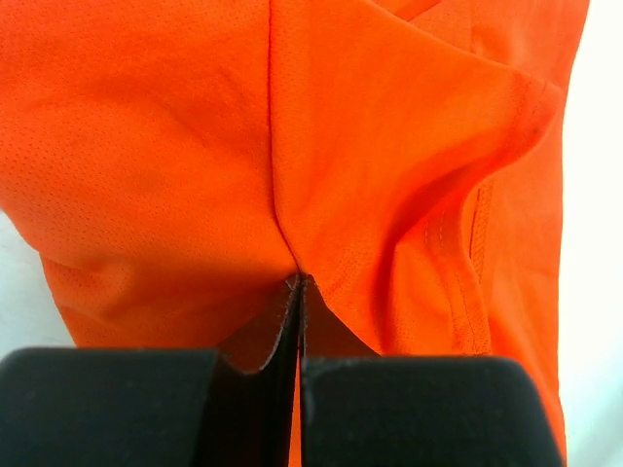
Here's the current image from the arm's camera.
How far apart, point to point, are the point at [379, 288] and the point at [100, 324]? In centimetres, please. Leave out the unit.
10.2
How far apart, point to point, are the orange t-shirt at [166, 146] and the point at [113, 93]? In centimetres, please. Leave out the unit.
1.9
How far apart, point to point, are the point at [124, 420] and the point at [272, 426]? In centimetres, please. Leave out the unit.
3.7
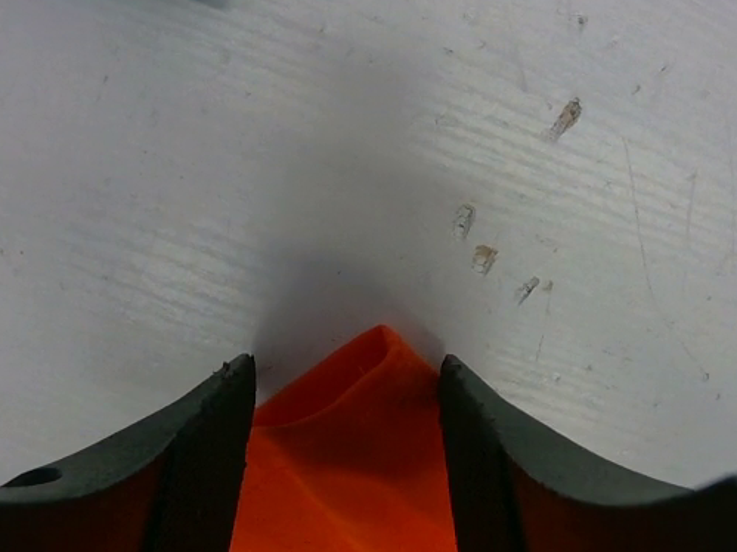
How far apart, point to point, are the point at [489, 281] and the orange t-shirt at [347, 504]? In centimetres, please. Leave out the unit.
7.2
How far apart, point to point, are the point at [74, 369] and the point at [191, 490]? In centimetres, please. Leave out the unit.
7.5
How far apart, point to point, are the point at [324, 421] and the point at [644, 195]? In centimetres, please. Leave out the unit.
9.6
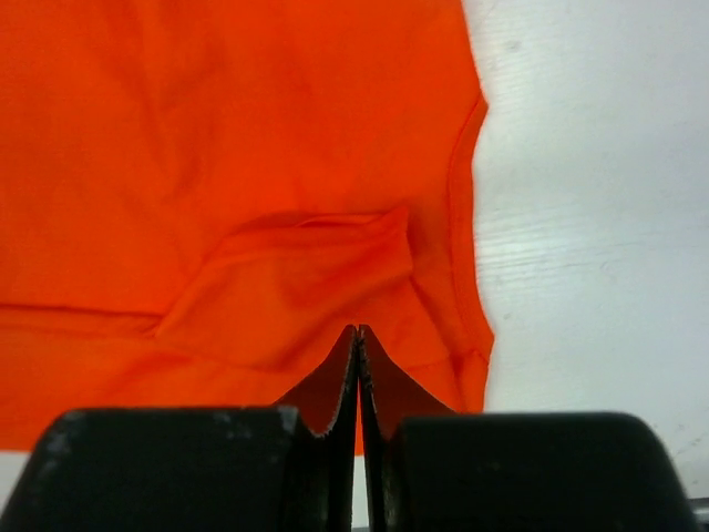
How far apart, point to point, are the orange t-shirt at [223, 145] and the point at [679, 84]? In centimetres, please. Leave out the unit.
24.3
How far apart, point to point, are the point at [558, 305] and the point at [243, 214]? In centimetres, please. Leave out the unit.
19.3
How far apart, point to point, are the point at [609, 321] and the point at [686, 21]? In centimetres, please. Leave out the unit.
16.1
